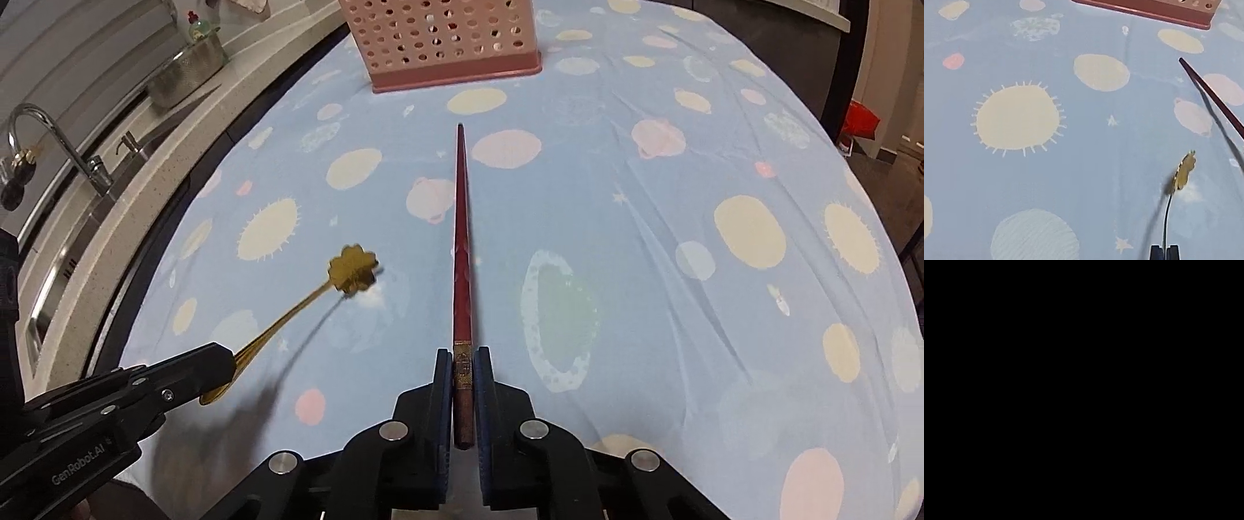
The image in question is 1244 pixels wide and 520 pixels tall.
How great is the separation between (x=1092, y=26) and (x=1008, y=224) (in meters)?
0.22

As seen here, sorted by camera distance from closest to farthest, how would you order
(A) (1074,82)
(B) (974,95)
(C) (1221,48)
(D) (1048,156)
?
(D) (1048,156)
(B) (974,95)
(A) (1074,82)
(C) (1221,48)

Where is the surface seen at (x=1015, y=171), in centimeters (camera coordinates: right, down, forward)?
(-4.3, 2.4, 18.6)

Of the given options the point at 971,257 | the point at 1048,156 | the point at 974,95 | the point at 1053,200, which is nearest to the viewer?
the point at 971,257

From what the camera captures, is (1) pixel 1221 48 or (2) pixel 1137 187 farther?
(1) pixel 1221 48

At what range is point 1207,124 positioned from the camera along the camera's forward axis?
236 mm

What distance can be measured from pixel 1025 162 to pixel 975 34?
0.510ft

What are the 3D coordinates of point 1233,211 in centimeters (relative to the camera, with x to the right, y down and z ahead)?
(9.9, 5.4, 18.2)

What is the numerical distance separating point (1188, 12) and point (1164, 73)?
13.0cm

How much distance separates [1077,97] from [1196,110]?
101 mm

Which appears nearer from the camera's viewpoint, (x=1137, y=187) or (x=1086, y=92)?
(x=1137, y=187)

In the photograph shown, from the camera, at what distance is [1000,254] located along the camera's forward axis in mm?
150

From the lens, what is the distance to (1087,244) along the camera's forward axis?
159mm

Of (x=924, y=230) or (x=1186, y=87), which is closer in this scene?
(x=924, y=230)

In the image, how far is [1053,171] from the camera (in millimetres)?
189

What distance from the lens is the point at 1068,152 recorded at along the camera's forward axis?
0.656 feet

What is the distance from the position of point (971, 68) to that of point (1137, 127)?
0.15 m

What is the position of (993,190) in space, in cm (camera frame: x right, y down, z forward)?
(-5.5, 3.4, 17.5)

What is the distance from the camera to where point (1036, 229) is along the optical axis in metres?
0.16

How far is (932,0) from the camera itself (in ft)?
1.03

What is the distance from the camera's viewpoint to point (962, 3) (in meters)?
0.31

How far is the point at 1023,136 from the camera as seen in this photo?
0.670 feet
